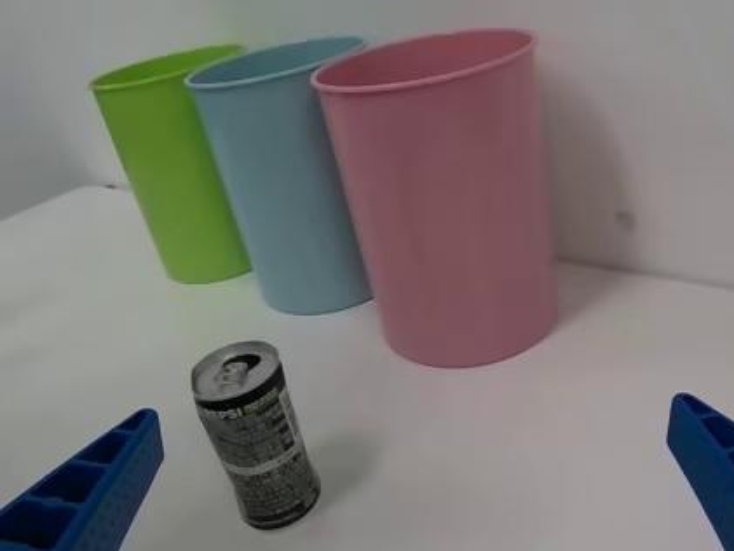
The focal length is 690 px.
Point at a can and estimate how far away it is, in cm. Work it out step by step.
Position in the image: (258, 435)
Edge pixels: (226, 348), (284, 527)
Size in the image = sqrt((284 - 226)**2 + (527 - 348)**2) = 188 px
Real size ~ 11.2 cm
Distance = focal length * real size / size in the image = 690 * 11.2 / 188 = 41.1 cm
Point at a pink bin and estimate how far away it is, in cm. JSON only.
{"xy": [454, 197], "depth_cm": 46.2}
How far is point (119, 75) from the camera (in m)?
0.748
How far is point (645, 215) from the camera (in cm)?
57.2
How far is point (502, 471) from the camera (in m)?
0.420
